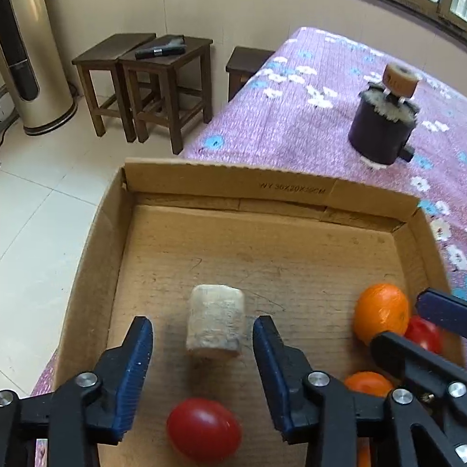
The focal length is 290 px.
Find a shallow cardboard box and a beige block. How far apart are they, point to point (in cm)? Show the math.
Shallow cardboard box: pixel (231, 183), depth: about 16.5 cm
Beige block: pixel (215, 328), depth: about 12.1 cm
Gap across the image: about 7.3 cm
Depth gap = 16.5 - 12.1 = 4.4 cm
Distance = sqrt(gap across the image^2 + depth gap^2) = sqrt(7.3^2 + 4.4^2) = 8.5 cm
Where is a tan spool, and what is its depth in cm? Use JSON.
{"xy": [400, 81], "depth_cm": 17.6}
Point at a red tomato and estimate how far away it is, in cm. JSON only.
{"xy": [205, 431], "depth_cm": 9.9}
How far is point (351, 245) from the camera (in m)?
0.18
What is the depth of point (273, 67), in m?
0.32
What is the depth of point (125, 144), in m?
1.38
